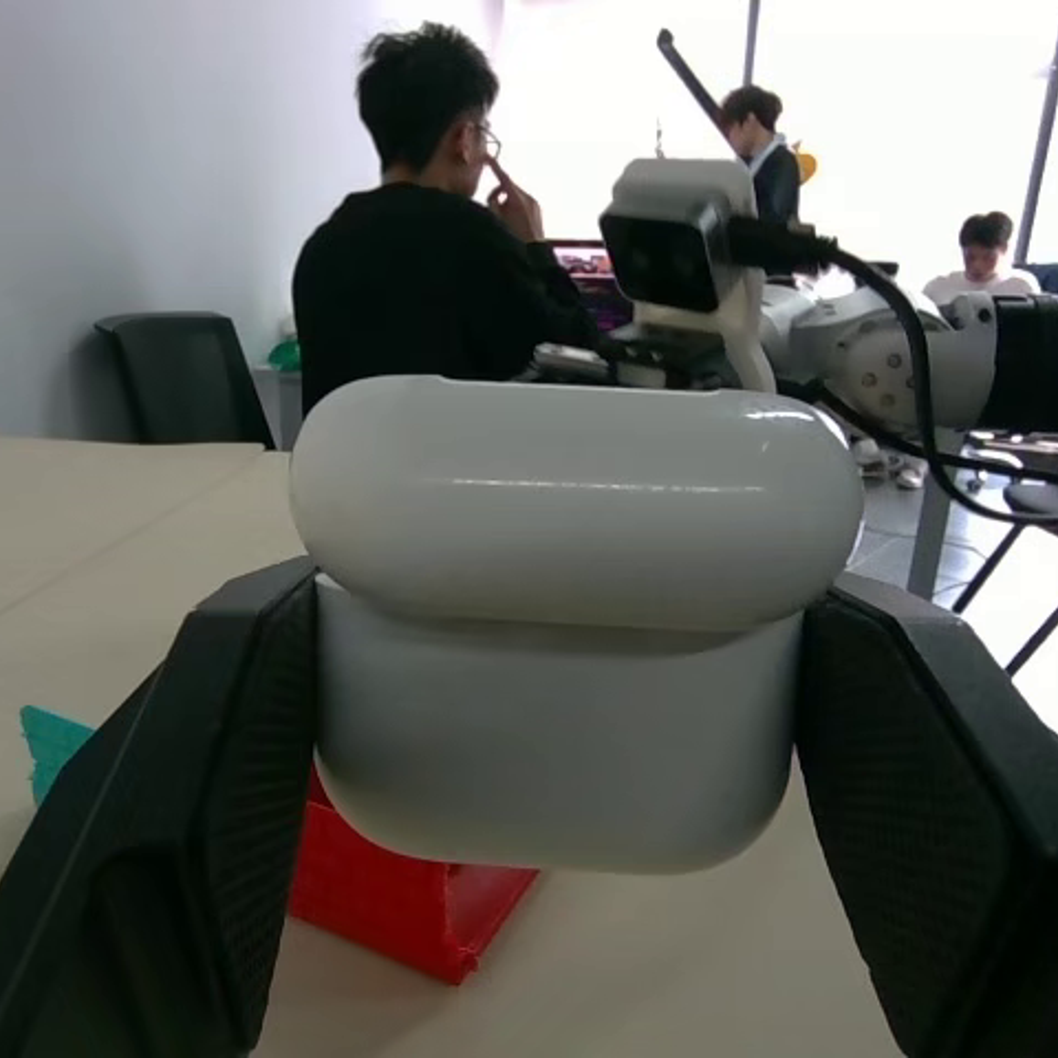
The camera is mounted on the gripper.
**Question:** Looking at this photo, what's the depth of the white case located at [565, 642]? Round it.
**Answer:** 0.08 m

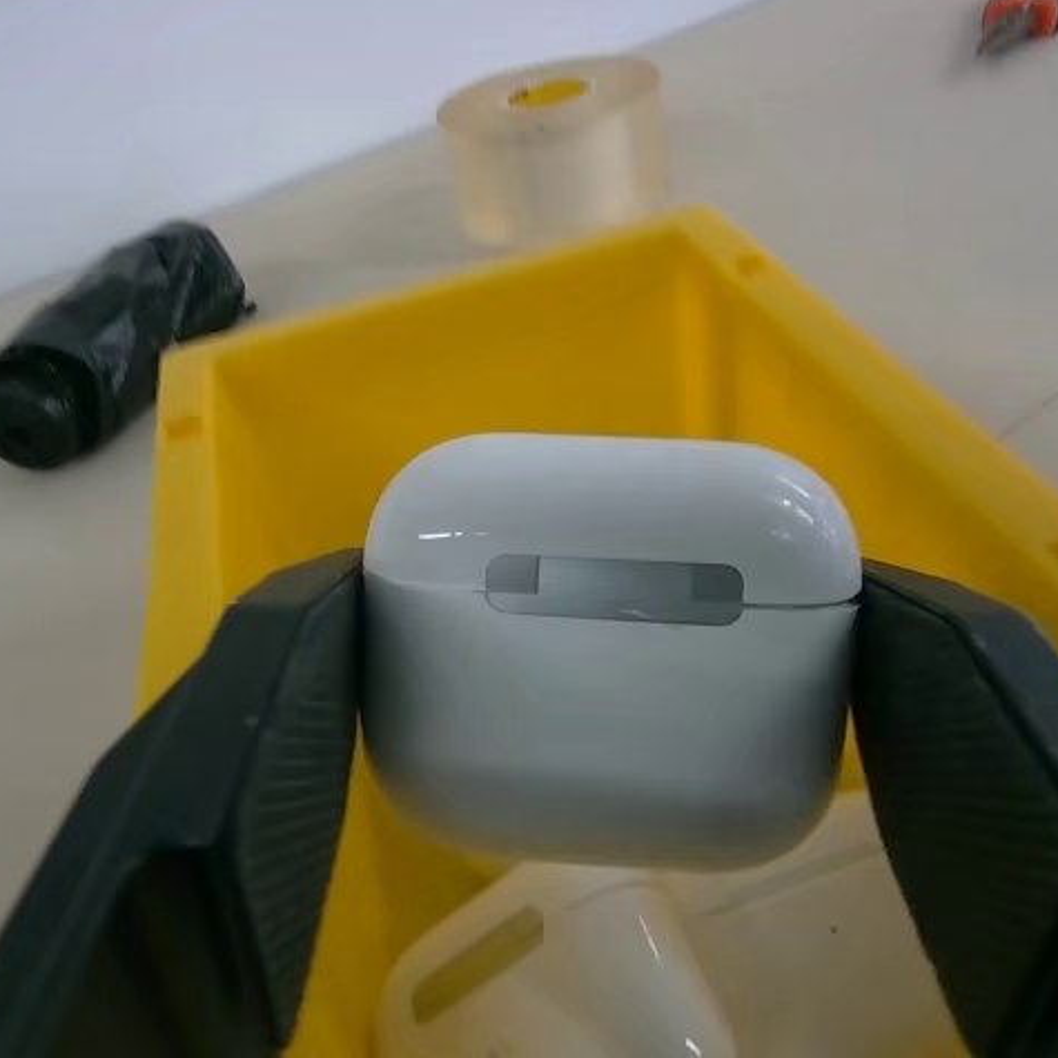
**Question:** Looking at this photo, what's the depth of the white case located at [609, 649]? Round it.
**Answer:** 0.09 m

